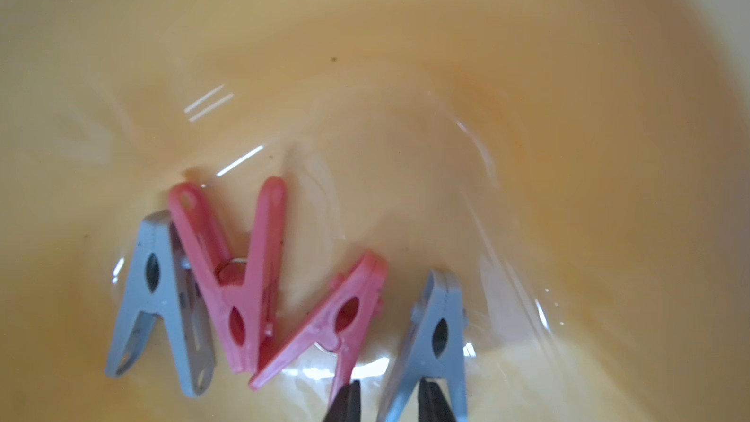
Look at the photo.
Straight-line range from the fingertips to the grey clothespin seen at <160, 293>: 7.7 cm.
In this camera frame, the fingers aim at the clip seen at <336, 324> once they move up.
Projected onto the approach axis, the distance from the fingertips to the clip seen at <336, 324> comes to 1.0 cm.
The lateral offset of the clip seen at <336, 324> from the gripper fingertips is 1.7 cm to the left.
